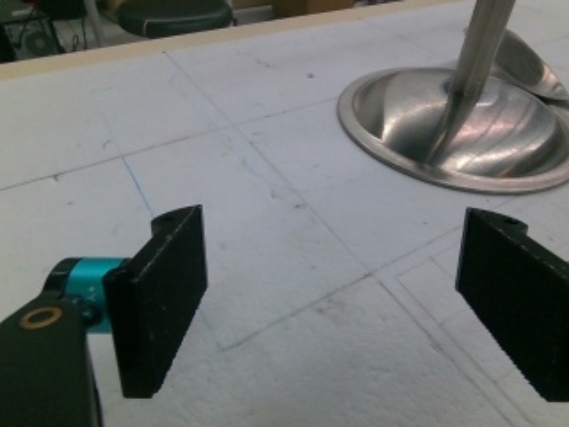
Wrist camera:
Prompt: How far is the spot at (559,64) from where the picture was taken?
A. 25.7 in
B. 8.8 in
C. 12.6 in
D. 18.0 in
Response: C

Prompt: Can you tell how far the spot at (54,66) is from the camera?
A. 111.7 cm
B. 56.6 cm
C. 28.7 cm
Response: C

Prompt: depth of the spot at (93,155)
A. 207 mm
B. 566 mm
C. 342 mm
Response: A

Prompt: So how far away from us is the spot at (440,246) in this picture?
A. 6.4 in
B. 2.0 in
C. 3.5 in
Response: A

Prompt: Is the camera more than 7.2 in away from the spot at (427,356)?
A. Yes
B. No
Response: B

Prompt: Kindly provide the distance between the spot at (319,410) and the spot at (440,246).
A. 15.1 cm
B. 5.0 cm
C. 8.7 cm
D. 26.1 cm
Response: C

